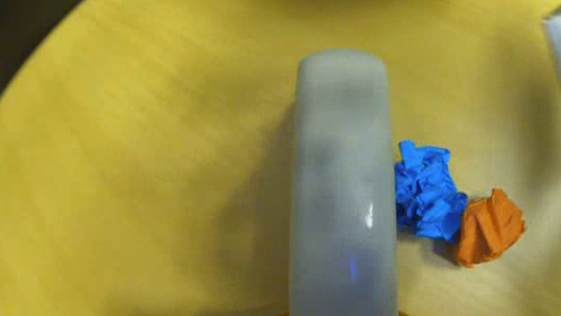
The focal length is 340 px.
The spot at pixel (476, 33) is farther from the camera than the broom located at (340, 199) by 1.9 in.
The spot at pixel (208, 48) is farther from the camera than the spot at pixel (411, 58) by 1.5 in.
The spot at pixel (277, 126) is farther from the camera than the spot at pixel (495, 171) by 1.3 in.
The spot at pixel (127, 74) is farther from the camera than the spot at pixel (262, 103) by 1.6 in.
